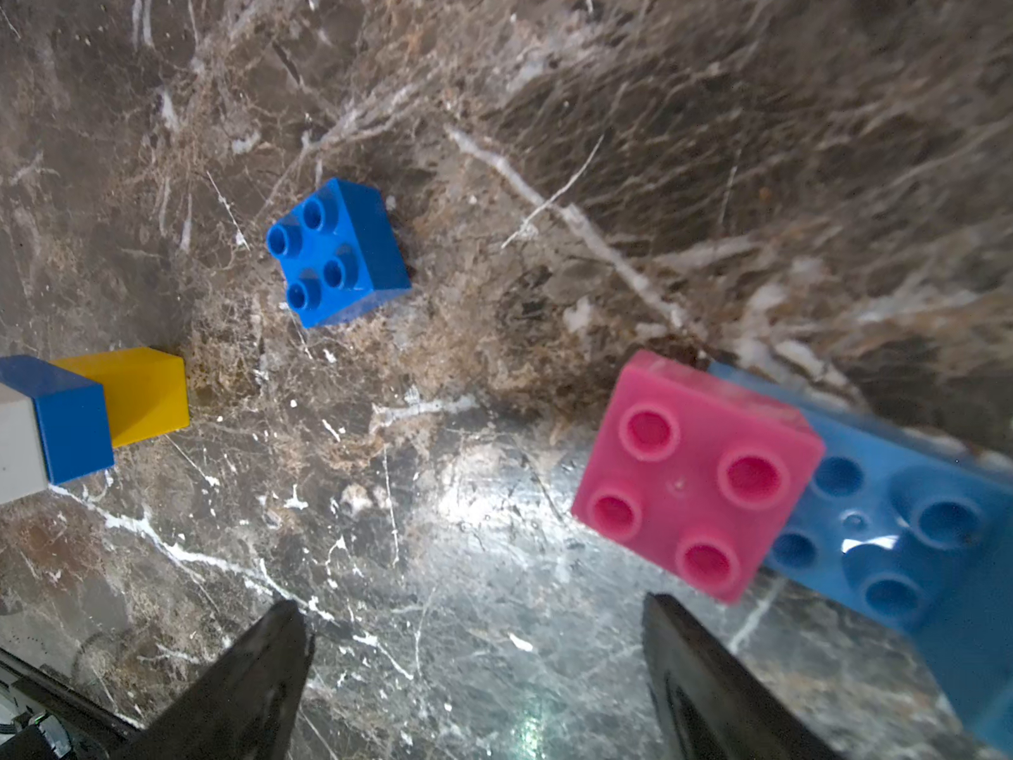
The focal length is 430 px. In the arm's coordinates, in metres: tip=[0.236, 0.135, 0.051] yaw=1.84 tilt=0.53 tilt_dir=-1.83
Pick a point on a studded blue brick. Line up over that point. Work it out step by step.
Studded blue brick: at (942, 544)
Spot straight below the gripper: (539, 524)
Gap right in the picture: about 0.077 m
Gap up in the picture: about 0.028 m (measured parallel to the ground, though from here the point appears below the landing spot)
Picture right, in the arm's axes = (cos(yaw), sin(yaw)) = (cos(1.84), sin(1.84)) = (-0.266, 0.964)
Picture up, in the arm's axes = (-sin(yaw), cos(yaw)) = (-0.964, -0.266)
Move = gap right * picture right + gap up * picture up = 0.077 * (-0.266, 0.964) + 0.028 * (-0.964, -0.266) = (-0.047, 0.067) m
New position = tip + move = (0.236, 0.135) + (-0.047, 0.067) = (0.189, 0.202) m
Length of the move = sqrt((-0.047)^2 + 0.067^2) = 0.082 m
Lined up already (within 0.02 m)? 0.082 >= 0.02, so no
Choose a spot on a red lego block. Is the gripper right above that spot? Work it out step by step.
Red lego block: at (706, 457)
Spot straight below the gripper: (539, 524)
Gap right in the picture: about 0.041 m
Gap up in the picture: about 0.043 m
Picture right, in the arm's axes = (cos(yaw), sin(yaw)) = (cos(1.84), sin(1.84)) = (-0.266, 0.964)
Picture up, in the arm's axes = (-sin(yaw), cos(yaw)) = (-0.964, -0.266)
Move = gap right * picture right + gap up * picture up = 0.041 * (-0.266, 0.964) + 0.043 * (-0.964, -0.266) = (-0.052, 0.028) m
New position = tip + move = (0.236, 0.135) + (-0.052, 0.028) = (0.184, 0.163) m
Length of the move = sqrt((-0.052)^2 + 0.028^2) = 0.059 m
Lined up (within 0.02 m)? 0.059 >= 0.02, so no
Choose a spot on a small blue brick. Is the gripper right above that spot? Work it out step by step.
Small blue brick: at (330, 244)
Spot straight below the gripper: (539, 524)
Gap right in the picture: about -0.058 m
Gap up in the picture: about 0.079 m
Picture right, in the arm's axes = (cos(yaw), sin(yaw)) = (cos(1.84), sin(1.84)) = (-0.266, 0.964)
Picture up, in the arm's axes = (-sin(yaw), cos(yaw)) = (-0.964, -0.266)
Move = gap right * picture right + gap up * picture up = -0.058 * (-0.266, 0.964) + 0.079 * (-0.964, -0.266) = (-0.061, -0.077) m
New position = tip + move = (0.236, 0.135) + (-0.061, -0.077) = (0.175, 0.058) m
Length of the move = sqrt((-0.061)^2 + (-0.077)^2) = 0.098 m
Lined up (within 0.02 m)? 0.098 >= 0.02, so no
